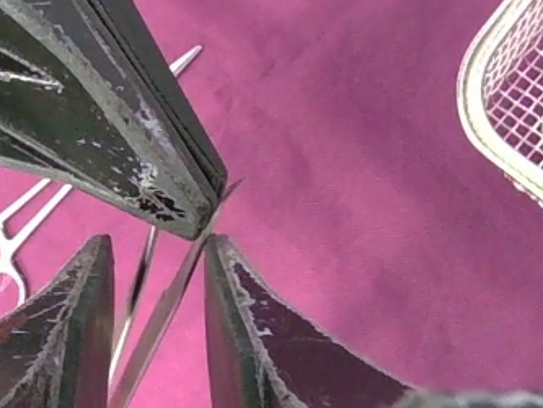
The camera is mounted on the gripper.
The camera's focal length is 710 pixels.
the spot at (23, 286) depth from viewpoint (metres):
0.31
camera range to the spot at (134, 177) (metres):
0.12
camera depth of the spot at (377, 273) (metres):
0.28
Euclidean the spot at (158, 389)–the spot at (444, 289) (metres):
0.12
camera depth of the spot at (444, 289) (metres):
0.27
